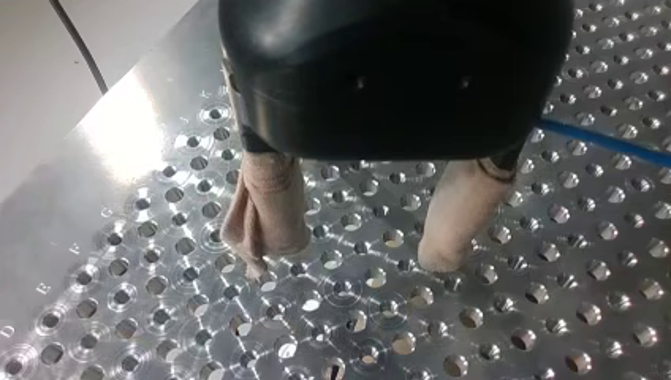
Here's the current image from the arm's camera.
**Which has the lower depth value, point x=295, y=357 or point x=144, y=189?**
point x=295, y=357

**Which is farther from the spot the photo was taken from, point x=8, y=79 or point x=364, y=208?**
point x=8, y=79

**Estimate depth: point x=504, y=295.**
around 19.1 cm

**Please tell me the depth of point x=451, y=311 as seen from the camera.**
around 18.8 cm

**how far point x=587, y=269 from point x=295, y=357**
around 12.2 cm

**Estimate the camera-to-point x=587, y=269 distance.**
around 19.5 cm

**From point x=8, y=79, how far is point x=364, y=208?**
around 109.6 cm

